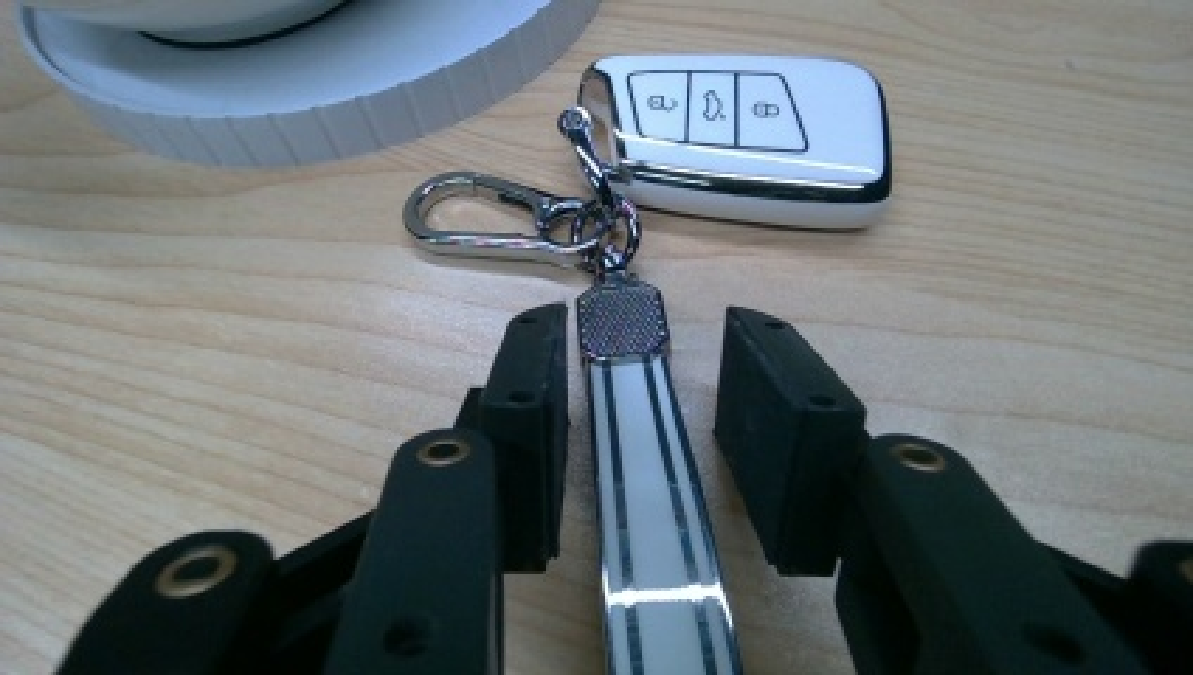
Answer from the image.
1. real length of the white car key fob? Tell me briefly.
The real-world length of the white car key fob comes to approximately 0.057 metres.
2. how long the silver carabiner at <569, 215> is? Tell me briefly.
At full length, the silver carabiner at <569, 215> measures close to 0.045 metres.
